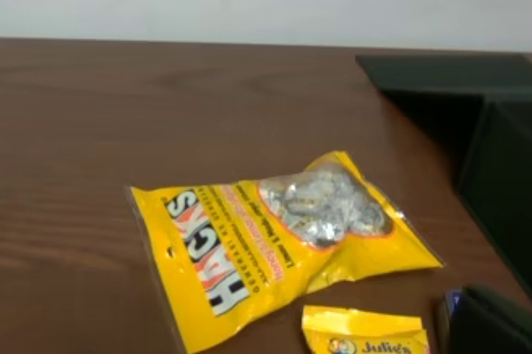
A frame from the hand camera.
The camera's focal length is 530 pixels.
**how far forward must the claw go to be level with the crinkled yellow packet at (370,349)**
Still 0.109 metres.

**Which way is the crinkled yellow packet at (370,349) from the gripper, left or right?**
My answer: right.

